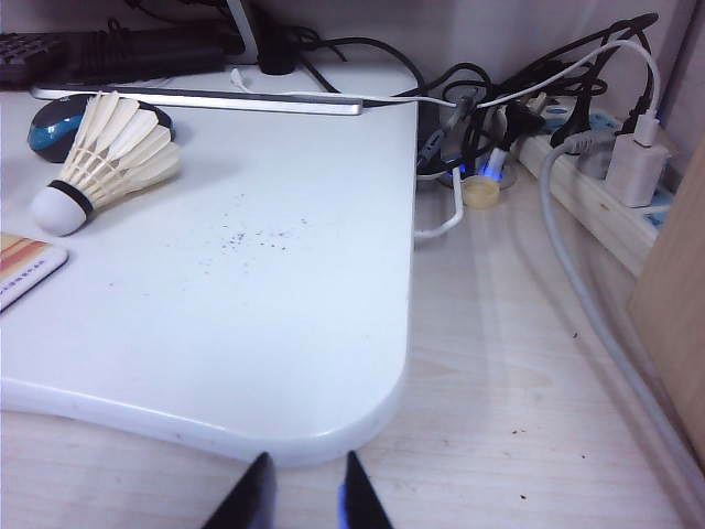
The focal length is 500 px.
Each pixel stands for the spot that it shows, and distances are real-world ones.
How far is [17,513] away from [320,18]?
486mm

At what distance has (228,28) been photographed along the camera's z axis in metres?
0.512

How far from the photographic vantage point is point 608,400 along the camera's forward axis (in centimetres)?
25.7

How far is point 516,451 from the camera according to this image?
0.236 m

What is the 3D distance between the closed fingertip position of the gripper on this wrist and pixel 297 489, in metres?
0.143

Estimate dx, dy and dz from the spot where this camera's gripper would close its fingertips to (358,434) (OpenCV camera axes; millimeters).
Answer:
(9, 27, 91)

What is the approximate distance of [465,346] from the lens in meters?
0.289

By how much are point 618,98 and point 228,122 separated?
36.7cm

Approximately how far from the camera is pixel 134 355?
0.694 feet

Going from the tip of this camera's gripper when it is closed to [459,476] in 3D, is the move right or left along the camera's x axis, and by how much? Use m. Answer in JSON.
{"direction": "right", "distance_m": 0.054}

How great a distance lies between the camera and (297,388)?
0.644ft

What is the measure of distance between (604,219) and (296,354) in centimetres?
25.8

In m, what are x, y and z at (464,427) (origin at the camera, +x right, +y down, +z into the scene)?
(0.052, 0.080, 0.246)

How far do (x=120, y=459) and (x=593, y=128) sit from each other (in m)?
0.412

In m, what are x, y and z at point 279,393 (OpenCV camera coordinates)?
(-0.031, 0.051, 0.194)

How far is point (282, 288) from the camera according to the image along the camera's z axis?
0.245 meters

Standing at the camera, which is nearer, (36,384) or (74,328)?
(36,384)

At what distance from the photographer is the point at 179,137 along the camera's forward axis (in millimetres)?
393

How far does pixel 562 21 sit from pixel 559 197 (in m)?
0.205

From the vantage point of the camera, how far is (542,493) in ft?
0.719

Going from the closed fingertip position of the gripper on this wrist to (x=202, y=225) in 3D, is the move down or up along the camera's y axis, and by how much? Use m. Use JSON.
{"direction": "up", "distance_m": 0.059}

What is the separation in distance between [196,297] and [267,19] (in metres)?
0.389

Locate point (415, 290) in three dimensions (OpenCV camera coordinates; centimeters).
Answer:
(3.7, 1.8, 32.8)

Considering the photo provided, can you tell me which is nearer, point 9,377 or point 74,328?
point 9,377

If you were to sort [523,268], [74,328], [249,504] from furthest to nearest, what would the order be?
[523,268] → [74,328] → [249,504]

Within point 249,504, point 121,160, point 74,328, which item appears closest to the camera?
point 249,504

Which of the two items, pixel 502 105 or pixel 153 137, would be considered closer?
pixel 153 137
